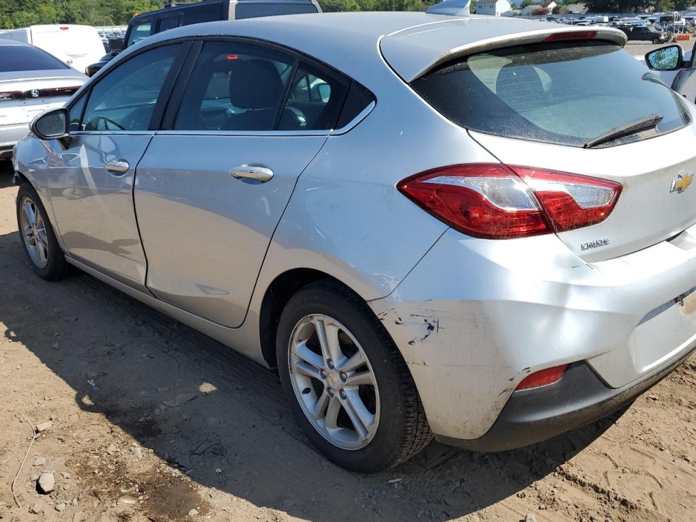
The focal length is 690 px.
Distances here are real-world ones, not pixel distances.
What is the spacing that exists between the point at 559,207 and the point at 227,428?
5.88 ft

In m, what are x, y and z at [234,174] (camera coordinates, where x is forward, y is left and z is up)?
(2.85, 0.47, 0.36)

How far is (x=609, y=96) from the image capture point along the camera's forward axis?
8.45 ft

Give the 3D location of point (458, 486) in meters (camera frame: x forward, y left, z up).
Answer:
(2.66, -0.42, -0.86)

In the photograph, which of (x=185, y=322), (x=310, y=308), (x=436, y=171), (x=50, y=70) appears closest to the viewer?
(x=436, y=171)

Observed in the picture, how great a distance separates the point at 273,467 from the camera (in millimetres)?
2825

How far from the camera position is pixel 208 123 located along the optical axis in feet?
10.5

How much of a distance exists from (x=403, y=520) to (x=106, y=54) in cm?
1588

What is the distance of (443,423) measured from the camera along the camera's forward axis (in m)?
2.32

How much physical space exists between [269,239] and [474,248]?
0.91 metres

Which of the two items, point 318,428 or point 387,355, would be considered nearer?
point 387,355

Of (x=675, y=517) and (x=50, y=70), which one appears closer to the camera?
(x=675, y=517)

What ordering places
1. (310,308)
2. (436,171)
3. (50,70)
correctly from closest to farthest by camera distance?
(436,171) < (310,308) < (50,70)

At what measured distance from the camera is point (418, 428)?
244 centimetres

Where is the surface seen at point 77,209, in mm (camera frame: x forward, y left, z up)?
(4069, 1595, 307)

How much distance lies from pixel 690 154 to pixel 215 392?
2.36m

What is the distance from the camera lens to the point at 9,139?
7.62m

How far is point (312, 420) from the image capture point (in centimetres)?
282

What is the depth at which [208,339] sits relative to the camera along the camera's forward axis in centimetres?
395

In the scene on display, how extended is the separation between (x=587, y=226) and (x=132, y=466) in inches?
80.3

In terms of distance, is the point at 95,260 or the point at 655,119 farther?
the point at 95,260

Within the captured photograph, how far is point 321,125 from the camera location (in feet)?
8.68

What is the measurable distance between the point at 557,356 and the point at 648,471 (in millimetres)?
895
